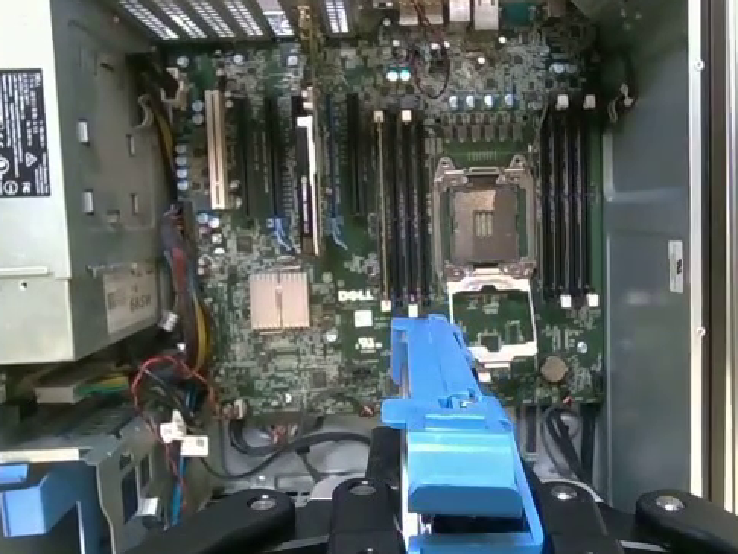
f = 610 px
Could you tell me how far apart the surface at 230,317 and the motherboard at pixel 408,198 really are (cm)?
=> 16.6 centimetres or so.
What's the camera's distance to the motherboard at pixel 408,198 (cm)?
=> 46.0 centimetres.
Identify the one closer to the camera: the surface at 230,317 or the surface at 435,516.
=> It looks like the surface at 435,516 is nearer.
Estimate the camera's range to the surface at 63,15. Measure in cm.
=> Approximately 32.0 centimetres.
depth from camera for the surface at 507,180
Measure in cm.
=> 45.8 centimetres from the camera.
Give the depth of the surface at 583,134 relative to the camera. Measure in cm.
=> 45.5 centimetres from the camera.
